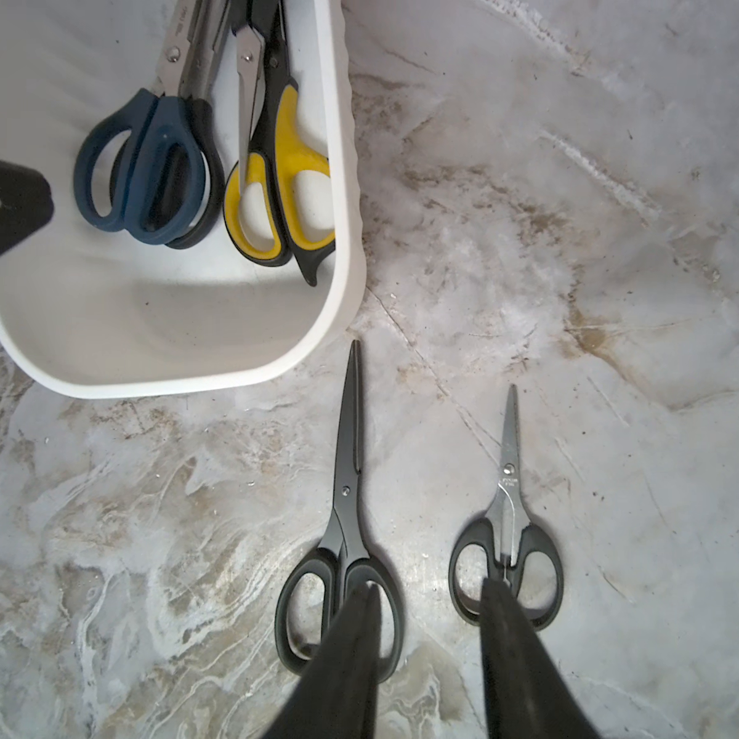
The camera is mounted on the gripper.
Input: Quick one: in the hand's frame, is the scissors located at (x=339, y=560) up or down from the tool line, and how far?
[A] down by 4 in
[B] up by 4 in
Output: A
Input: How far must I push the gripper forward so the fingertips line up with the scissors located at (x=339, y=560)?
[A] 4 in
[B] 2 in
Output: A
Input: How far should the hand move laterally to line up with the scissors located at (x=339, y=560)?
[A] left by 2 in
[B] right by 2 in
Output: A
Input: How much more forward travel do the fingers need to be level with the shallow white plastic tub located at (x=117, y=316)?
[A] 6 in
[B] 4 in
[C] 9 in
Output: A
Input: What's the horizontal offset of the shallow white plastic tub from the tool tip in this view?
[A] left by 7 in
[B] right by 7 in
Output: A
